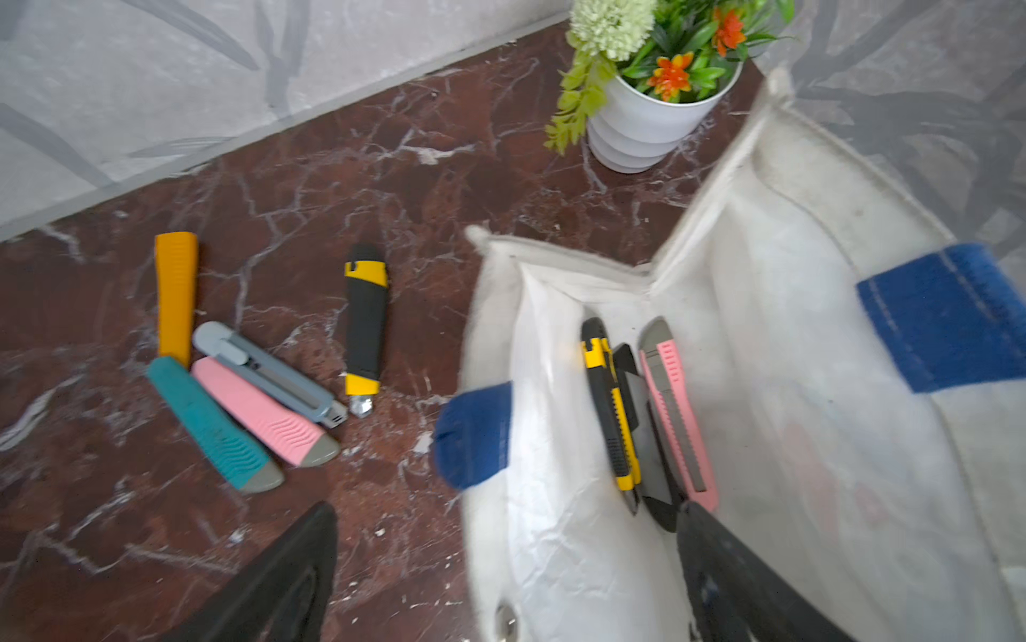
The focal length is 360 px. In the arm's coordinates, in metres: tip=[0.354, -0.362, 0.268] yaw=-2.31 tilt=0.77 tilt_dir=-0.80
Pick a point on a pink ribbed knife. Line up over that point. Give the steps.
Pink ribbed knife: at (283, 429)
Spot straight below the gripper: (501, 487)
Offset right in the image ≈ -0.191 m
Offset up in the image ≈ 0.027 m
Image right, in the arm's axes = (cos(yaw), sin(yaw)) = (cos(-2.31), sin(-2.31)) = (-0.674, -0.739)
Image up, in the arm's axes = (-sin(yaw), cos(yaw)) = (0.739, -0.674)
Move = offset right * image right + offset up * image up = -0.191 * (-0.674, -0.739) + 0.027 * (0.739, -0.674) = (0.149, 0.123) m
Target = tip + move = (0.354, -0.362) + (0.149, 0.123) = (0.503, -0.239) m
Length of the move = sqrt(0.149^2 + 0.123^2) = 0.193 m
Already lined up (within 0.02 m)? 0.193 >= 0.02, so no
